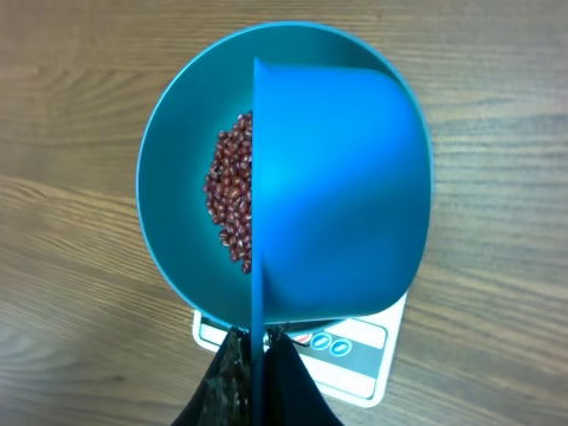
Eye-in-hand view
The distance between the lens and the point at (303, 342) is 28.2 cm.
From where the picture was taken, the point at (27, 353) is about 38.3 cm away.
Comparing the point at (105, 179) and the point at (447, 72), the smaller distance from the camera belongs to the point at (447, 72).
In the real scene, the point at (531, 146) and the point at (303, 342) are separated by 20.5 cm, point to point.
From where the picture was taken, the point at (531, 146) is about 25.7 cm away.
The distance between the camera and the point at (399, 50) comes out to 28.5 cm.
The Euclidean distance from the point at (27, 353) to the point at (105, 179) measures 20.2 cm.
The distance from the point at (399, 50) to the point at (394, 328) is 19.9 cm.
